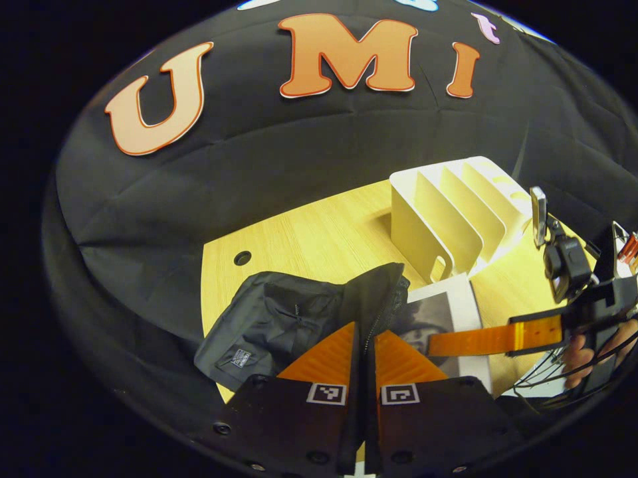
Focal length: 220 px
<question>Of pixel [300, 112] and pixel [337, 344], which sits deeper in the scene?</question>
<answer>pixel [300, 112]</answer>
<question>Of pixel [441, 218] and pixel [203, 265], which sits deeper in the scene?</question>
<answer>pixel [203, 265]</answer>
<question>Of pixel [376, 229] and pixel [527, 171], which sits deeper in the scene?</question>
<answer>pixel [527, 171]</answer>
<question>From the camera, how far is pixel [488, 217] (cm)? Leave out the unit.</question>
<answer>35.7</answer>
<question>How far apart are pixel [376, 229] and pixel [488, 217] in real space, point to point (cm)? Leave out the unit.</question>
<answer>30.2</answer>
